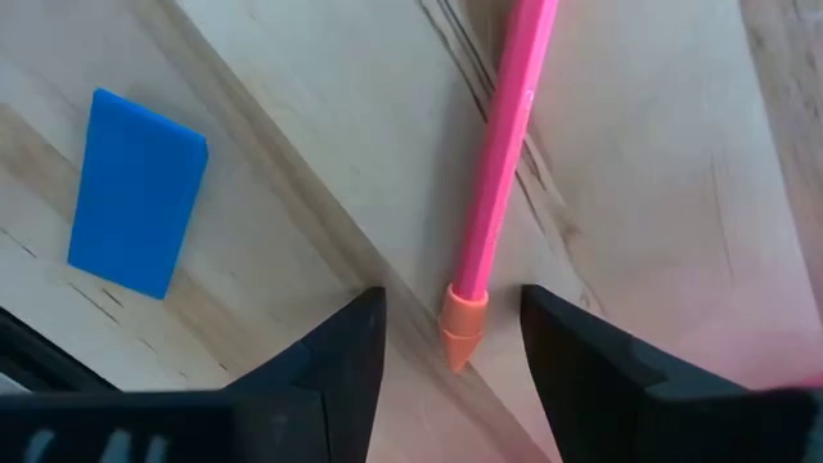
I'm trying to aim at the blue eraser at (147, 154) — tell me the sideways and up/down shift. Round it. left 7cm, up 4cm
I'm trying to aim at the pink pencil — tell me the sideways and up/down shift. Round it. right 1cm, up 6cm
